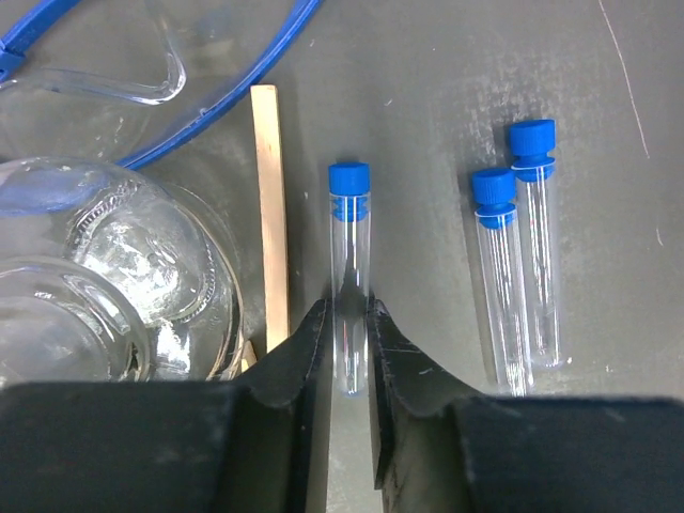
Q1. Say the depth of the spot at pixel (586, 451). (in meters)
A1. The range from the camera to the spot at pixel (586, 451) is 0.031 m.

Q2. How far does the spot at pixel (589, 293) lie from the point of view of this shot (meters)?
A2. The camera sees the spot at pixel (589, 293) at a depth of 0.150 m.

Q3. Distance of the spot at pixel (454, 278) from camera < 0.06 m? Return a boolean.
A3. false

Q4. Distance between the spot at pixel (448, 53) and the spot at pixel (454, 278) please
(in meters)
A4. Measured in 3D, the distance from the spot at pixel (448, 53) to the spot at pixel (454, 278) is 0.073 m.

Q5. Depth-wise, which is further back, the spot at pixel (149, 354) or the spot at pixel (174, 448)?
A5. Of the spot at pixel (149, 354) and the spot at pixel (174, 448), the more distant from the viewpoint is the spot at pixel (149, 354).

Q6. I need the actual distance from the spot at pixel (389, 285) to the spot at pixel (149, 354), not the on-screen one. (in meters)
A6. As the crow flies, the spot at pixel (389, 285) to the spot at pixel (149, 354) is 0.082 m.

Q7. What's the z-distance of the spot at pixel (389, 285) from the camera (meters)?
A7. Seen from the camera, the spot at pixel (389, 285) lies at a depth of 0.148 m.

